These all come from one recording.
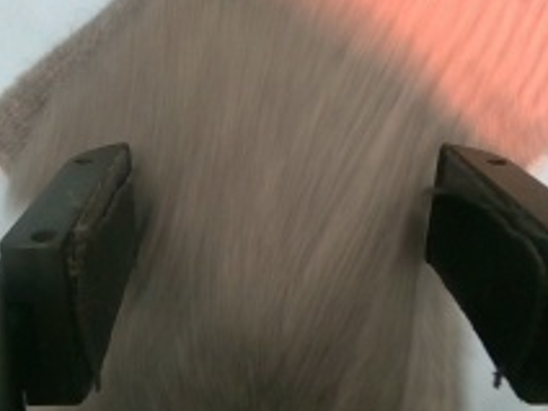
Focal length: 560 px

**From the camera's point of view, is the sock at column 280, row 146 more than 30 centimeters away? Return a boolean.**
false

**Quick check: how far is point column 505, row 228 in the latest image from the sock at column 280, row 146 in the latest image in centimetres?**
Just about 5.1 centimeters.

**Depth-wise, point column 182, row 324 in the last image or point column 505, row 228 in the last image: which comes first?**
Pretty sure it's point column 505, row 228 in the last image.

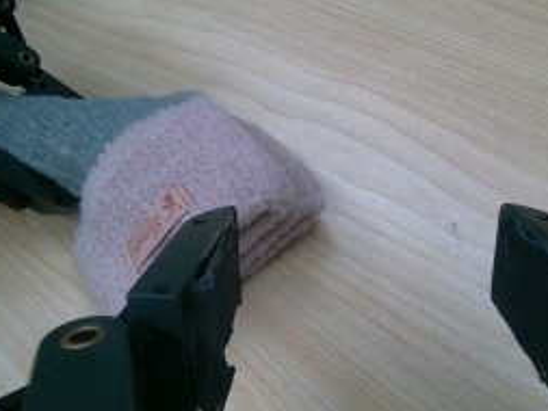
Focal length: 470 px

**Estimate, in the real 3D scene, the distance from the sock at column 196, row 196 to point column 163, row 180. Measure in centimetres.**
About 1.5 centimeters.

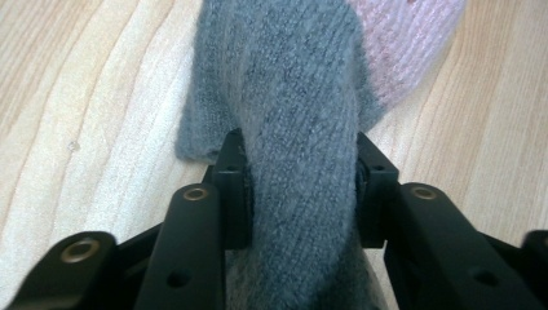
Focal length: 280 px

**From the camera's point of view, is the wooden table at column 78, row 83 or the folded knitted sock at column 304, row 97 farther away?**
Farther: the wooden table

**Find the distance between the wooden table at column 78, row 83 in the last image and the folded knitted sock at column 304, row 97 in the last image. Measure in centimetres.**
~9.8 centimeters

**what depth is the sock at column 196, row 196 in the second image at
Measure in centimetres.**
Its depth is about 16.5 centimeters.

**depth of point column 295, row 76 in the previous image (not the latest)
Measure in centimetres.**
22.6 centimeters or so.

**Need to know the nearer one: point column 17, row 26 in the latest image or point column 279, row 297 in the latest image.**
I'd say point column 279, row 297 in the latest image.

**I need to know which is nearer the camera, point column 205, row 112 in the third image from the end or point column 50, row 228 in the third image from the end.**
Point column 50, row 228 in the third image from the end is the nearer one.

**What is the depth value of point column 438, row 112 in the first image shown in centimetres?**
Depth: 12.3 centimeters.

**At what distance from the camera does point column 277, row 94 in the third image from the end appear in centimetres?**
Maybe 12.1 centimeters.

